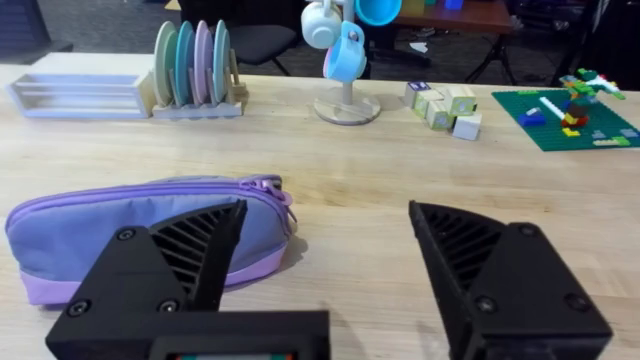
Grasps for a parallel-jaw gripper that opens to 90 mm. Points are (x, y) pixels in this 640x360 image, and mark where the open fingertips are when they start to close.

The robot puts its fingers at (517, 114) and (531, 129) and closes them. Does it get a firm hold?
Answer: Yes

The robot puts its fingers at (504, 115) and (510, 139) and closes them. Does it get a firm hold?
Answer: No

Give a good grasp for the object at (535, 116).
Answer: [[521, 110], [540, 134]]

